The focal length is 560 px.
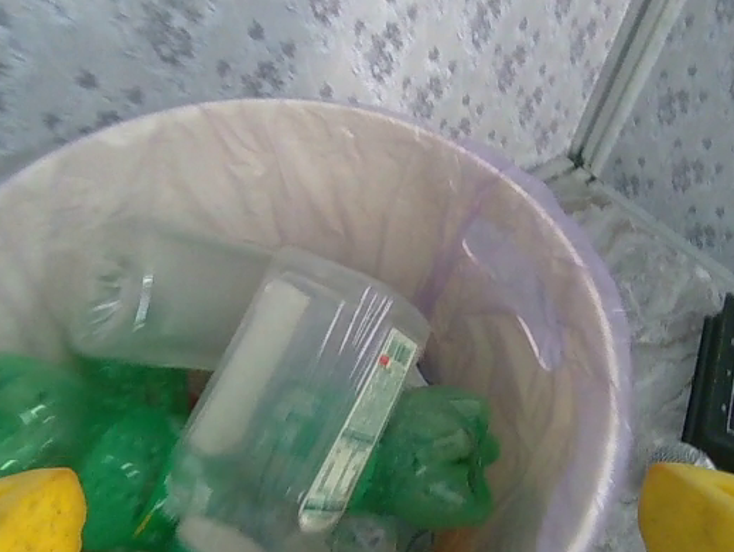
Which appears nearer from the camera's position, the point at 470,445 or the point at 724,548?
the point at 724,548

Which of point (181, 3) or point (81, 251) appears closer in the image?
point (81, 251)

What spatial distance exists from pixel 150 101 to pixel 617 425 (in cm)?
33.2

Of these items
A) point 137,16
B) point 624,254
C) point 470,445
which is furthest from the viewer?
point 624,254

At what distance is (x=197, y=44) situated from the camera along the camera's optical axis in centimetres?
35.9

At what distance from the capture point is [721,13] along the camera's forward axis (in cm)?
60.2

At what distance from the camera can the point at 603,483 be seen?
16.9 cm

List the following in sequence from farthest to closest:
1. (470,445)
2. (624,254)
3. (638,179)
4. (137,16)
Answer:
1. (638,179)
2. (624,254)
3. (137,16)
4. (470,445)

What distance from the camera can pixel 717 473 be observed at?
84mm

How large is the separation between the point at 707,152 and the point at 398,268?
535 millimetres

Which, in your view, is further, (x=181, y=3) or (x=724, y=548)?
(x=181, y=3)

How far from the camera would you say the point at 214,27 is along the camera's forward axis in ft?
1.176

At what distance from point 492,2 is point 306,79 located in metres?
0.198

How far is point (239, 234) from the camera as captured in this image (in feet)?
1.073

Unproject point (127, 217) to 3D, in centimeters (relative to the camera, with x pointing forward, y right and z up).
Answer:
(27.7, -12.1, 3.0)

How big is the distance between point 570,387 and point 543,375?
2.8 cm

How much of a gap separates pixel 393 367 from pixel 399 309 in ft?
0.071

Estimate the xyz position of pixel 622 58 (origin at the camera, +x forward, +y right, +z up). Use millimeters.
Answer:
(687, 312, 264)

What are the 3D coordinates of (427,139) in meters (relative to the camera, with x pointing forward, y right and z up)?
(0.273, 0.030, 0.066)

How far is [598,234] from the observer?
2.200 ft

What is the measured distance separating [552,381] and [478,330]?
75mm

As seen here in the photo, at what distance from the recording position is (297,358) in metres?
0.203

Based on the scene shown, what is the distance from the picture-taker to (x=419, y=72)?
50.6 cm
